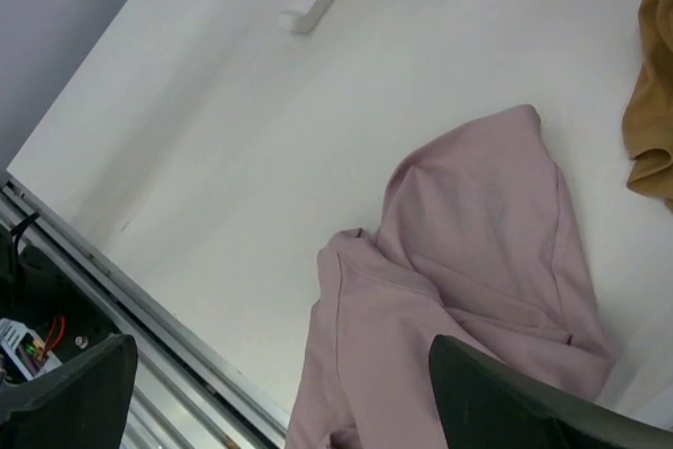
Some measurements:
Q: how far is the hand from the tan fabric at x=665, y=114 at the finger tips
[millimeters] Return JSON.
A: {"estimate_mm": 371}
